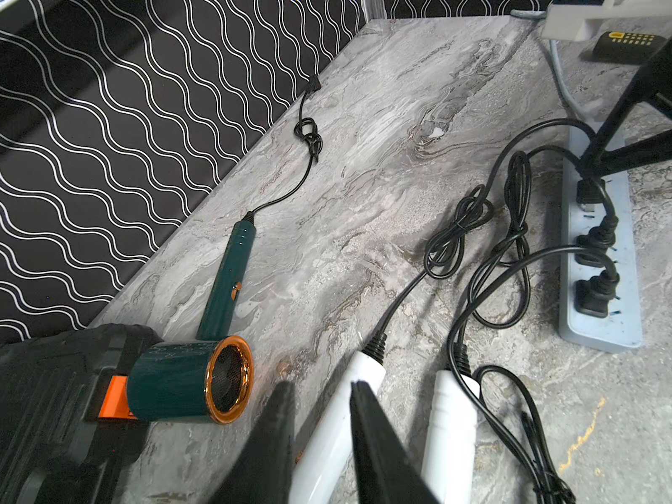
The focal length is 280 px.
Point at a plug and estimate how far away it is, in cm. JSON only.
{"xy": [597, 289], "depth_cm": 21.4}
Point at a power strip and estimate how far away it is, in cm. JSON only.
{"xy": [613, 333], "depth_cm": 21.4}
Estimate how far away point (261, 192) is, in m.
0.474
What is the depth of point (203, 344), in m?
0.277
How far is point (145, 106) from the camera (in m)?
0.435
